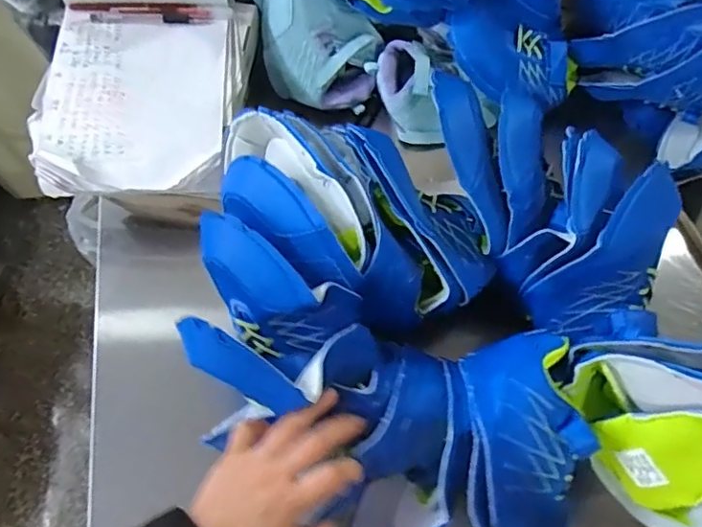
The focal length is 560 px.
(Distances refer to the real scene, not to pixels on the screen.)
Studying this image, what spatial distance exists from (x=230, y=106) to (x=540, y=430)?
434mm

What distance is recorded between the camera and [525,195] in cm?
52.1

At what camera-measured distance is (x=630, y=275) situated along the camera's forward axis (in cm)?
50.8

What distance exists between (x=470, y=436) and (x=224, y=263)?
24.1 cm

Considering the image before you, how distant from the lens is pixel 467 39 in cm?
67.7

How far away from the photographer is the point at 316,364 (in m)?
0.430

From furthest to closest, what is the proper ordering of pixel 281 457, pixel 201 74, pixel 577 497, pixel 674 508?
pixel 577 497 > pixel 201 74 > pixel 674 508 > pixel 281 457

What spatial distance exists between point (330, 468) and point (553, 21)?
0.586 m

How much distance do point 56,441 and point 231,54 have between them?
1.052 meters

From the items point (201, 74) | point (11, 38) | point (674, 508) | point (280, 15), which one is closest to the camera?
point (674, 508)

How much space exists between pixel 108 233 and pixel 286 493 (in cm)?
39.5

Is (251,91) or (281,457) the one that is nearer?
(281,457)

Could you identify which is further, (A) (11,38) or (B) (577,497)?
(B) (577,497)

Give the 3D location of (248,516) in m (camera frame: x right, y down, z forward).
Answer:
(-0.073, 0.178, 0.399)

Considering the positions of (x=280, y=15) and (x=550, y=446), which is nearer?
(x=550, y=446)

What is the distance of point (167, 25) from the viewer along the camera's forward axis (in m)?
0.623

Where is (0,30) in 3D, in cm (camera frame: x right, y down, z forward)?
(-63.3, -42.0, 97.7)

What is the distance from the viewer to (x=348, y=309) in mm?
468

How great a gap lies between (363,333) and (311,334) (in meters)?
0.043

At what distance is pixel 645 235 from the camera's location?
51.1 centimetres

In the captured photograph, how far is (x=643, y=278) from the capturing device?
51.1 centimetres

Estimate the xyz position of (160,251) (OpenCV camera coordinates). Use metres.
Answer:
(-0.248, -0.016, 0.719)

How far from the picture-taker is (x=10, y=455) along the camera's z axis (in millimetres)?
1230
